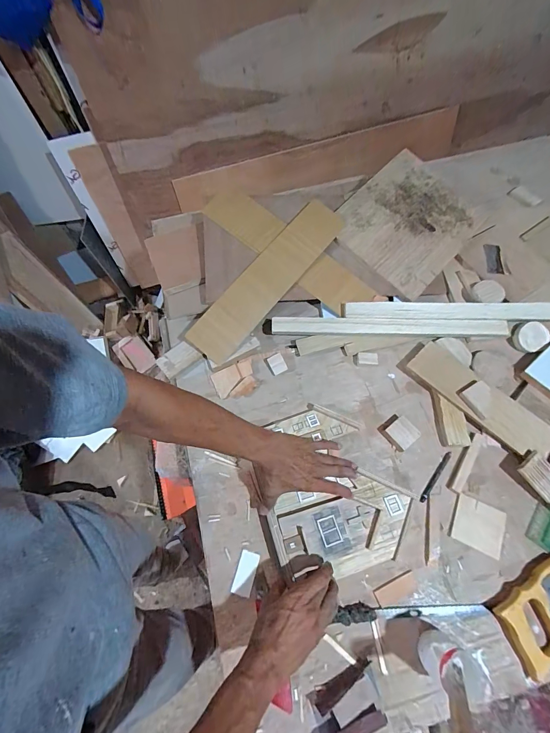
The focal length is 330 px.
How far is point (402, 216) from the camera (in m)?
0.77
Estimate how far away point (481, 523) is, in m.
0.55
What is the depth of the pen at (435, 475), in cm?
59.9
